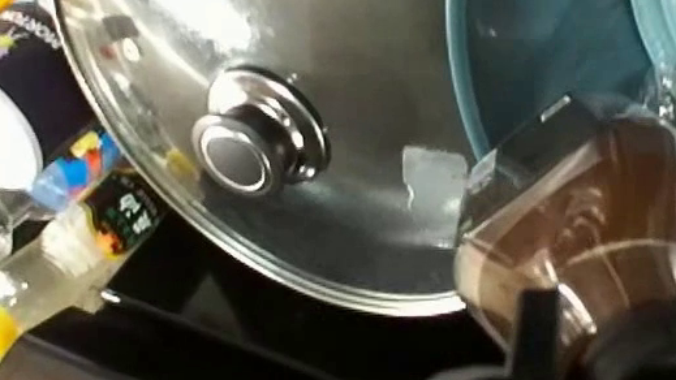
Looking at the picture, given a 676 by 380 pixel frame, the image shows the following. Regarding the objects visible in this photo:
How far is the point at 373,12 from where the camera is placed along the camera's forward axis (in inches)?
19.22

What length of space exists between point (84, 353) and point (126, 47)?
17.5 cm

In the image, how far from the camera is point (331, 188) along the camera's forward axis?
52.8cm

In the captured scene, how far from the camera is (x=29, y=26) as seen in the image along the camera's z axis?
0.596 metres

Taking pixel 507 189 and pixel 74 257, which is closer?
pixel 507 189

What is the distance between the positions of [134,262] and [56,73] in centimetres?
13.6

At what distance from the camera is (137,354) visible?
1.892 feet

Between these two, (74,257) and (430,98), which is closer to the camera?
(430,98)

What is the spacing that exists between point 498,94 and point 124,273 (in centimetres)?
39.4

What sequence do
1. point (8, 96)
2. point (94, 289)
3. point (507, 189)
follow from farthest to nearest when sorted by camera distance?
point (94, 289)
point (8, 96)
point (507, 189)

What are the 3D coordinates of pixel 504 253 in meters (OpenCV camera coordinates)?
(0.033, 0.013, 0.188)

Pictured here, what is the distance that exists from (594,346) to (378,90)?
0.373 metres

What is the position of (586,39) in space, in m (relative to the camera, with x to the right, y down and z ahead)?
(0.092, -0.056, 0.348)

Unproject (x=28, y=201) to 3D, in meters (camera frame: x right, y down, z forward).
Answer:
(-0.202, 0.009, 0.679)

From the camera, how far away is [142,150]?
0.561 m

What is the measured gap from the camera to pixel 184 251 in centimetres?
70.0

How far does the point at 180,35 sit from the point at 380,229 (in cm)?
14.6

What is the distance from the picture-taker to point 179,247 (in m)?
0.697

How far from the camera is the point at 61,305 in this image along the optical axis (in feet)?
2.230

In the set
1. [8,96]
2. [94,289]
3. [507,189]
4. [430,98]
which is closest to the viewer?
[507,189]

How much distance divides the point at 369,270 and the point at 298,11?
140 millimetres

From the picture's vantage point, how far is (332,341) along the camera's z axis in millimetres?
615

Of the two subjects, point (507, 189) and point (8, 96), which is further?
point (8, 96)
